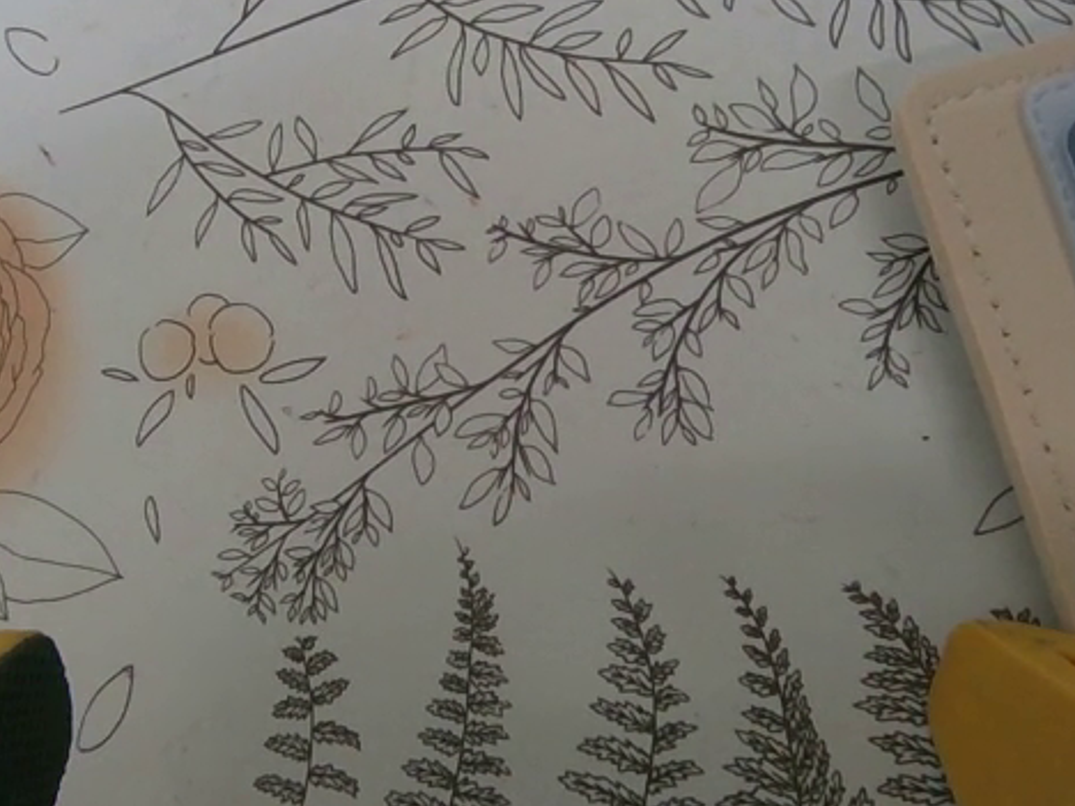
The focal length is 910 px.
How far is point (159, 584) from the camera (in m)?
0.115
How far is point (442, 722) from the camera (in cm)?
10.6
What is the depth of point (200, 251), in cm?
12.0
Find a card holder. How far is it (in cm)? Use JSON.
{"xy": [991, 134], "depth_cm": 9.5}
